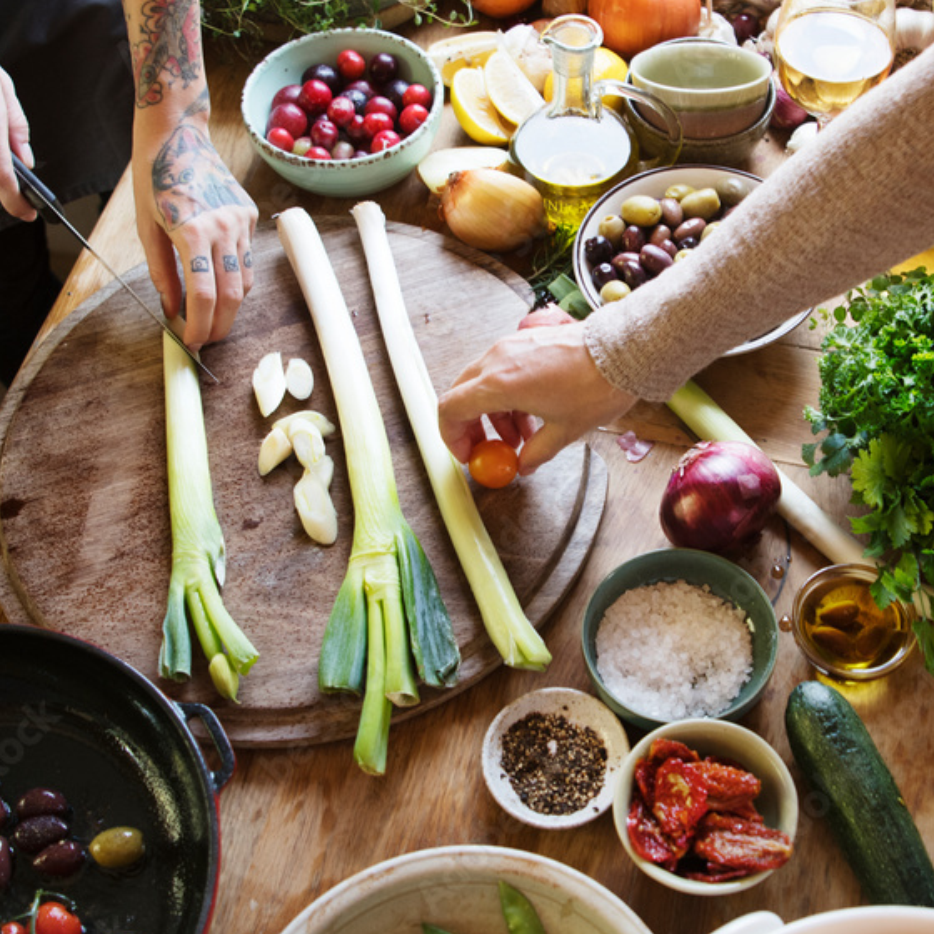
Figure out whether the point at column 242, row 606 or the point at column 659, row 200 is nearer the camera.
point at column 242, row 606

Estimate depth: the leek near column 382, row 537. Measure in meters. Roughly is fine. Just the number.
0.87

The point at column 604, row 279 closer than the point at column 297, row 743?
No.

How far apart, point to point, are the point at column 604, row 279 and the leek near column 382, row 537? Measure in meters. Roughly is fine. Just the number.
0.25

How far is the point at column 297, row 743 from the point at column 659, row 200? Measure in meters. Roughly is fine. Just the number.
0.46

